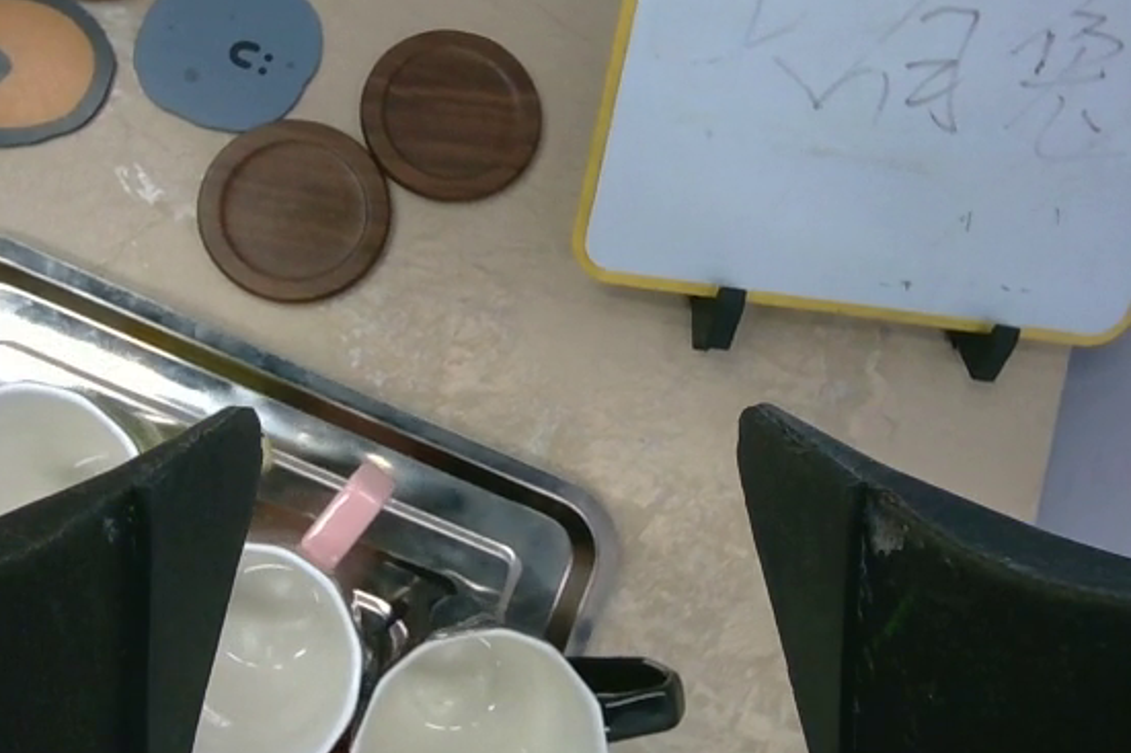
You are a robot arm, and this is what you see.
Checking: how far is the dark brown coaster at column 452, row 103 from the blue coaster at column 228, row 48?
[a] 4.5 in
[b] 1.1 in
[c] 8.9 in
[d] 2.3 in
[a] 4.5 in
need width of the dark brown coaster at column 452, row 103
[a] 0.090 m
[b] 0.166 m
[a] 0.090 m
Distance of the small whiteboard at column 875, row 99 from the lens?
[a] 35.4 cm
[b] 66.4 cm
[a] 35.4 cm
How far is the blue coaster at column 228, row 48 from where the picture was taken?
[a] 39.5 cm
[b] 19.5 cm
[a] 39.5 cm
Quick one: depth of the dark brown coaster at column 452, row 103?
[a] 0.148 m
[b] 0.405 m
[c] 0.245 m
[b] 0.405 m
